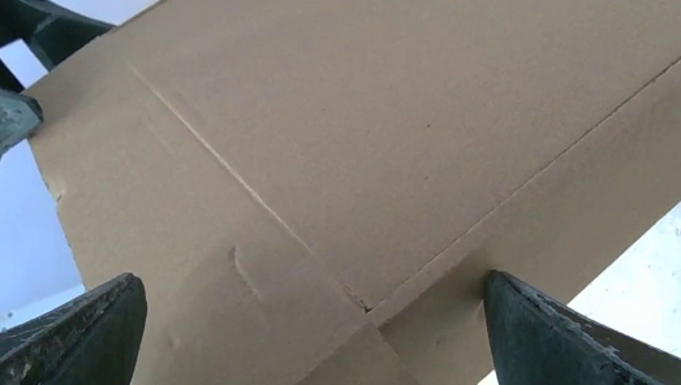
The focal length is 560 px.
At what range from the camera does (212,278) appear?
15.4cm

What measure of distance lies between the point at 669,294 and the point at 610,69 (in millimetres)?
147

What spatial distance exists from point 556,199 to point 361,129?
0.063 metres

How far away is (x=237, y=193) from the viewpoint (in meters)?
0.176

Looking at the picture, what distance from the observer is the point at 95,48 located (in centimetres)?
29.9

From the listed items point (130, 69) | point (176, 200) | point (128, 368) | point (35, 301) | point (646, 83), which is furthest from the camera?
point (35, 301)

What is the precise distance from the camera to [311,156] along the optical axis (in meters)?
0.177

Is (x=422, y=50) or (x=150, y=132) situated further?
(x=150, y=132)

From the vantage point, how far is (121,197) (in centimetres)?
19.6

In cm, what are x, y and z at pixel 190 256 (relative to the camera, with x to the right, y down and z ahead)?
(-4.4, 1.9, 16.3)

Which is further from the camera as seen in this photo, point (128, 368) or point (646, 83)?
point (646, 83)

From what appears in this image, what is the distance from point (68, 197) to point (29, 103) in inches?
2.80

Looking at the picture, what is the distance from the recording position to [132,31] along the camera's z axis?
29.5 cm

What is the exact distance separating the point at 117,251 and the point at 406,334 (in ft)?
0.319

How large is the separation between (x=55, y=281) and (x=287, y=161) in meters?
0.827

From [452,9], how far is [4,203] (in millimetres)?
788

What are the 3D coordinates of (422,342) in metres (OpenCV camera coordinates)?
(0.021, 0.038, 0.141)

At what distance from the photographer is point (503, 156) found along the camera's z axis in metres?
0.153

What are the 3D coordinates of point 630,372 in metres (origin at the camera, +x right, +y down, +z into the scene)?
(0.042, 0.026, 0.082)

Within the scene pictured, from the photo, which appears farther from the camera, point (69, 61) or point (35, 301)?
point (35, 301)

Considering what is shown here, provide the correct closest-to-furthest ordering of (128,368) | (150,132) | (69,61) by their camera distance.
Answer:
(128,368)
(150,132)
(69,61)

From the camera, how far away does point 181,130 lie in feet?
0.695

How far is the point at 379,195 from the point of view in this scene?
0.157 metres
